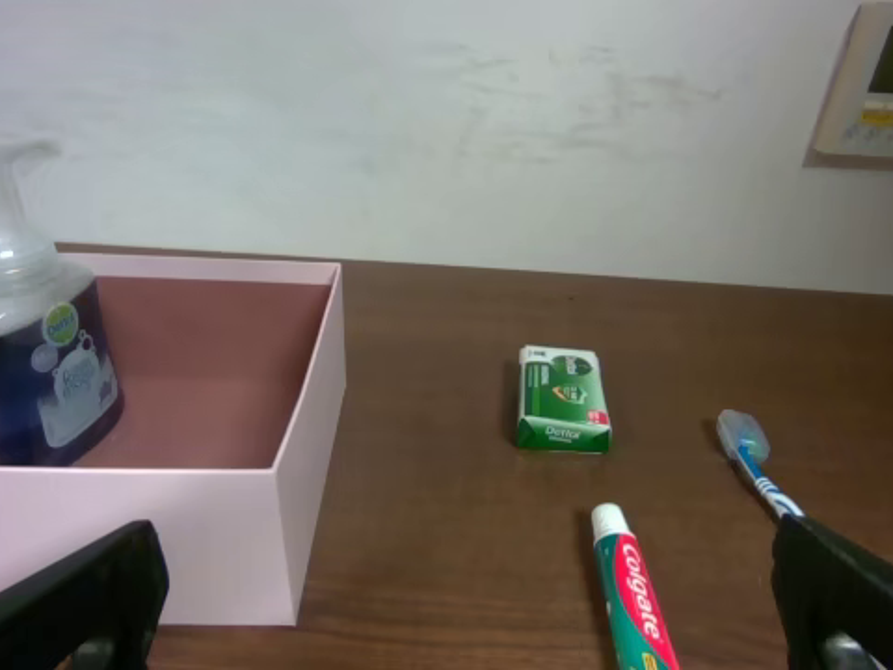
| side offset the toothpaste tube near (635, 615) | Right: 77 millimetres |
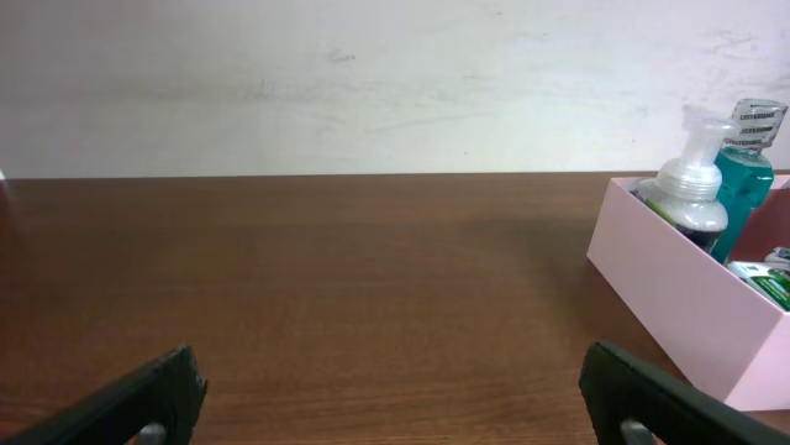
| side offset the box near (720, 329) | Right: 221 millimetres |
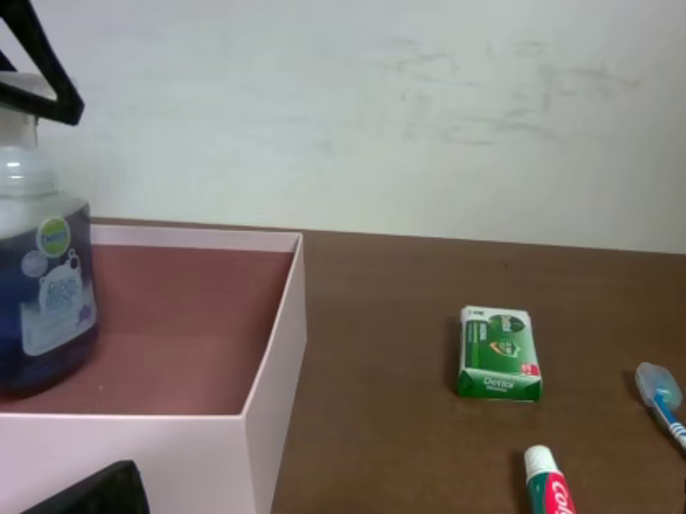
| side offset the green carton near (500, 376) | Right: 65 millimetres |
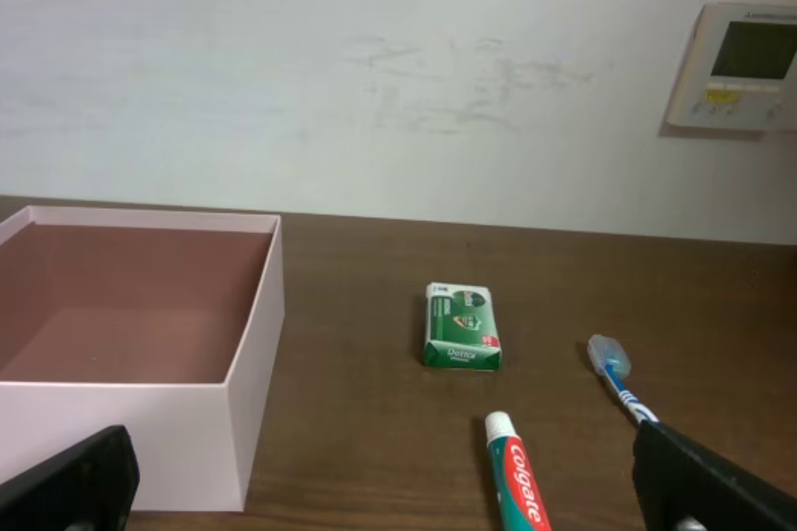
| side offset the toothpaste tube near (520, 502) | Right: 77 millimetres |
